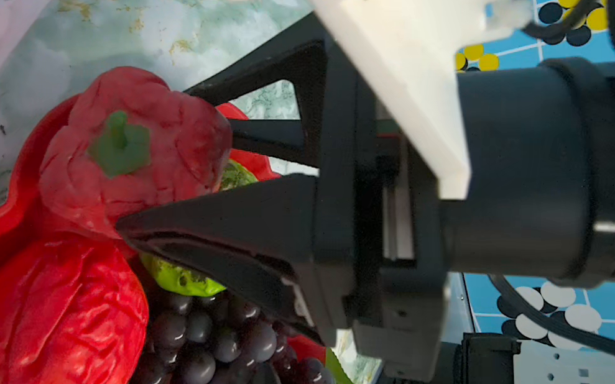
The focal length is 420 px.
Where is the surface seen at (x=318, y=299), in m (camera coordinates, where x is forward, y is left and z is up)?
(0.109, -0.002, -0.024)

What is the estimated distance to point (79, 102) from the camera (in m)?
0.14

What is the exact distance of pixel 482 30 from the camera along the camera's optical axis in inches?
3.66

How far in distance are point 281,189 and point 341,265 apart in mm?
26

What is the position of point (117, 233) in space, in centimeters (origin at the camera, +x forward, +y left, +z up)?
(13.4, 6.4, -1.3)

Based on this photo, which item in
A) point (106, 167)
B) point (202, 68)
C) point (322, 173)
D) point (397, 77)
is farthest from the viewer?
point (202, 68)

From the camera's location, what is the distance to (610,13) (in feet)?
0.32

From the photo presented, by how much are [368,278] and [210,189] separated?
6.6 centimetres

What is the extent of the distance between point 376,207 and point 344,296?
0.070 ft

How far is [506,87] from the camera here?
0.12m

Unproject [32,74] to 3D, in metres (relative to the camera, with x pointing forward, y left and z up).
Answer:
(0.189, 0.138, 0.056)

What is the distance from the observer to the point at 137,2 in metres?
0.24

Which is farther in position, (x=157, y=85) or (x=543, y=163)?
(x=157, y=85)

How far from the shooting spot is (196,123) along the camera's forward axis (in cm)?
14.3

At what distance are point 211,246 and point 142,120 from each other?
0.05m

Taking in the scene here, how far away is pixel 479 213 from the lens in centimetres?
11.3

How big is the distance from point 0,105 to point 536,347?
1.693ft

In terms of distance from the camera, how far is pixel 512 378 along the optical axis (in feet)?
1.59

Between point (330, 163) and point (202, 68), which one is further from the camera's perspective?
point (202, 68)

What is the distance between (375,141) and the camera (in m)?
0.11

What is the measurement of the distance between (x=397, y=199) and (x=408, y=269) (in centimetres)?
1.7

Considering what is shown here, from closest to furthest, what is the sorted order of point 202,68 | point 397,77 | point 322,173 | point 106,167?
1. point 397,77
2. point 322,173
3. point 106,167
4. point 202,68

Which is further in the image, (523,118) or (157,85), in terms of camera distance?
(157,85)
